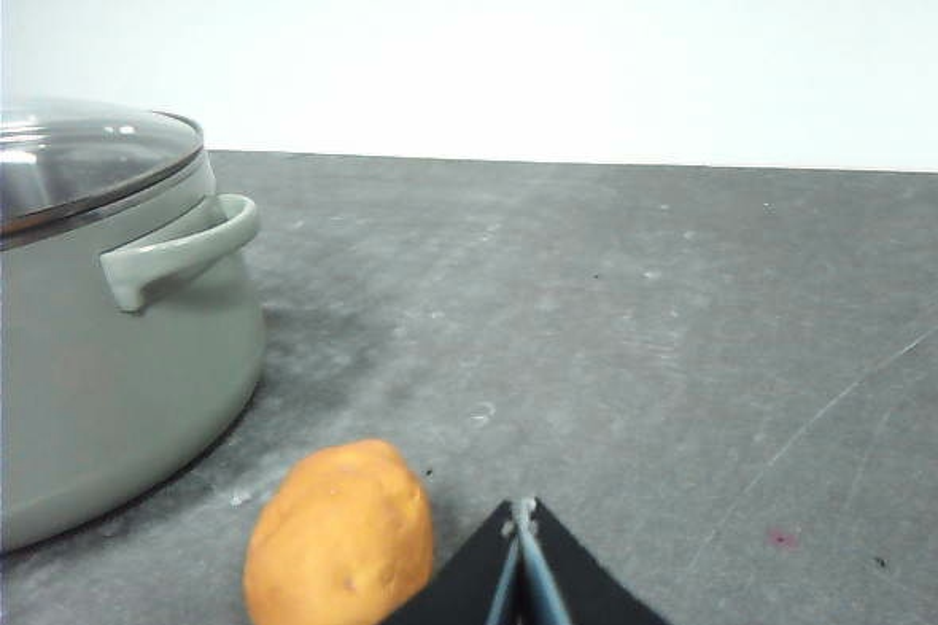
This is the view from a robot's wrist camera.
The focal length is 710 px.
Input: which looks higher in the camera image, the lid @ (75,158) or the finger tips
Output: the lid @ (75,158)
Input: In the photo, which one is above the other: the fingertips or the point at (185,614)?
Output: the fingertips
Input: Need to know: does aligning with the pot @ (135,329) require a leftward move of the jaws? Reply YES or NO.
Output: YES
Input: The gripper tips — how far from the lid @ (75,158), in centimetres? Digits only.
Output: 39
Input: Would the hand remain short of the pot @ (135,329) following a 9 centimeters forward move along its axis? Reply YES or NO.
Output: YES
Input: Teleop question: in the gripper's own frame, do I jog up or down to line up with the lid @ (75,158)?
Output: up
